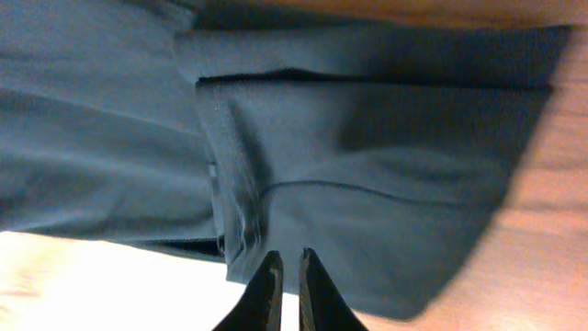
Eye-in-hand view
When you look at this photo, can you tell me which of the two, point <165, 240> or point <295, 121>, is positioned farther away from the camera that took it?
point <165, 240>
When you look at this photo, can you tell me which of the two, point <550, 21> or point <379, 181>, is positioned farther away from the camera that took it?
point <379, 181>
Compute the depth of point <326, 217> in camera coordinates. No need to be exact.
17 cm
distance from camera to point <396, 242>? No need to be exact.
17 cm
